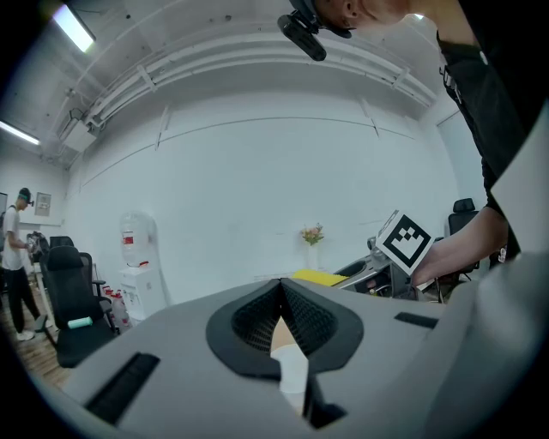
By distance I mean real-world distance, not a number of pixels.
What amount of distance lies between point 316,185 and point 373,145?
0.89 metres

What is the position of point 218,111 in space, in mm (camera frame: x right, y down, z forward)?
(-603, -1104, 1061)

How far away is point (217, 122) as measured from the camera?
1.05 metres

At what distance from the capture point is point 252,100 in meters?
1.08

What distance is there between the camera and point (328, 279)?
0.22m

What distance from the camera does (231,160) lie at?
1.02 m

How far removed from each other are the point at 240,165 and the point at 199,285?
1088 millimetres

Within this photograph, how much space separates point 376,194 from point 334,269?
2.671 feet

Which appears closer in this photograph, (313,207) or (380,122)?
(313,207)

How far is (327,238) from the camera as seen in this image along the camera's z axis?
1006 mm

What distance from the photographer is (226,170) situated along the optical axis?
39.97 inches

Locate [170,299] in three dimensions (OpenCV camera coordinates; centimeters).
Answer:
(-100.4, 77.9, 90.2)

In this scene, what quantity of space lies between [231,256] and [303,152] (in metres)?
1.07

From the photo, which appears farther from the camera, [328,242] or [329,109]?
[329,109]

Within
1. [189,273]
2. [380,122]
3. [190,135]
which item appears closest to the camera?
[189,273]

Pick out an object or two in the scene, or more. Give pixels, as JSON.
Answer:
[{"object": "water dispenser", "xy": [138, 256]}]

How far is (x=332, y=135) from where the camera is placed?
42.60 inches

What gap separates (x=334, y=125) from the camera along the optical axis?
1094 mm
